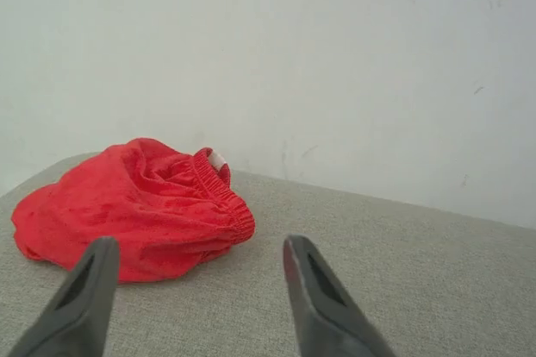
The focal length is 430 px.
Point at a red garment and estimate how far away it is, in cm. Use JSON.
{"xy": [144, 195], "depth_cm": 34.5}
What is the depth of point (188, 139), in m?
0.716
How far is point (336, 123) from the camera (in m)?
0.630
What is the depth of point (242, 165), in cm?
70.5
